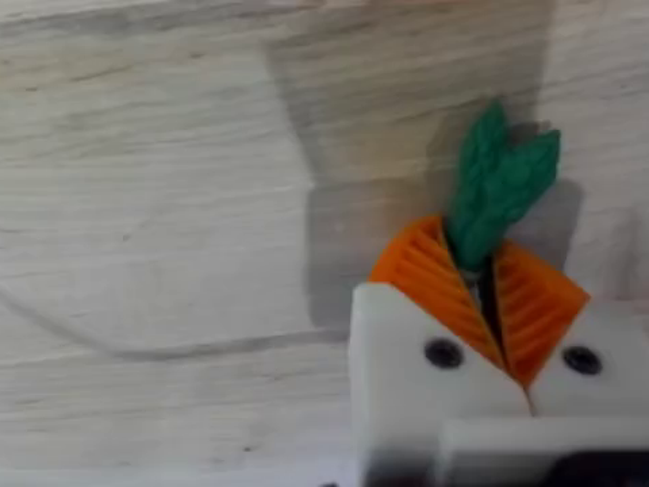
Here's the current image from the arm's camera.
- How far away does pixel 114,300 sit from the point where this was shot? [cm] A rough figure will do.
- about 20 centimeters
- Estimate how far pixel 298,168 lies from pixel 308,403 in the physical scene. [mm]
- about 109 millimeters
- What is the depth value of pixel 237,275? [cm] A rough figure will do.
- about 19 centimeters
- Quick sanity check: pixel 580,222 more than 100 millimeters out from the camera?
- yep
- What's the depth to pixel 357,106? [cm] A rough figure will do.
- about 17 centimeters
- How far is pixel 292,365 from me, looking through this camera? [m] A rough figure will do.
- about 0.21 meters
